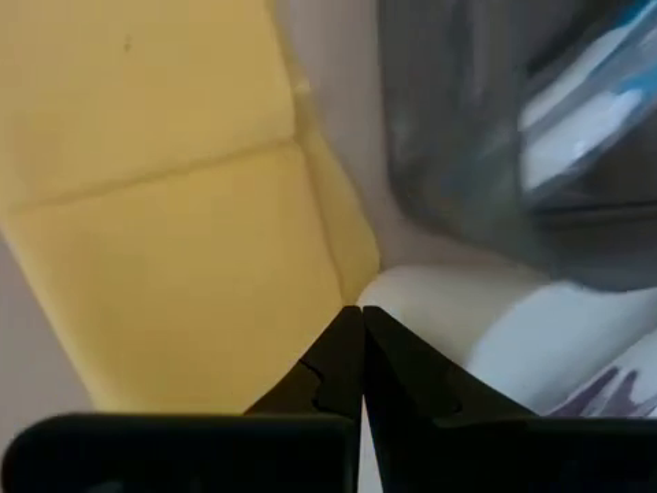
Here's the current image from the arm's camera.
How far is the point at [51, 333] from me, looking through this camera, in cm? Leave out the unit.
13.7
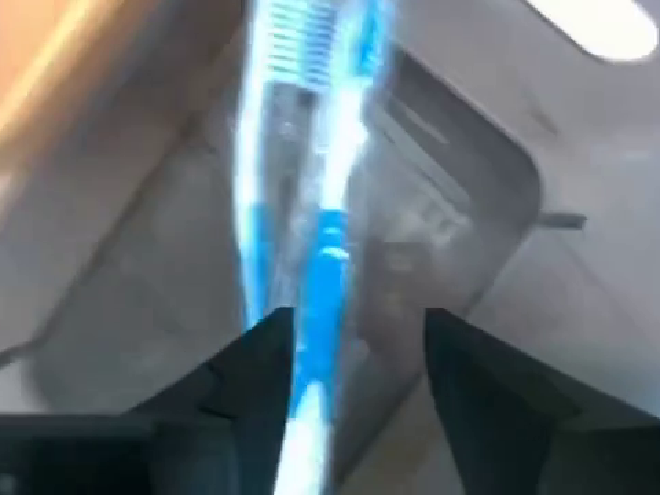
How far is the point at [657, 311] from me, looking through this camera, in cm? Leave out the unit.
17.3
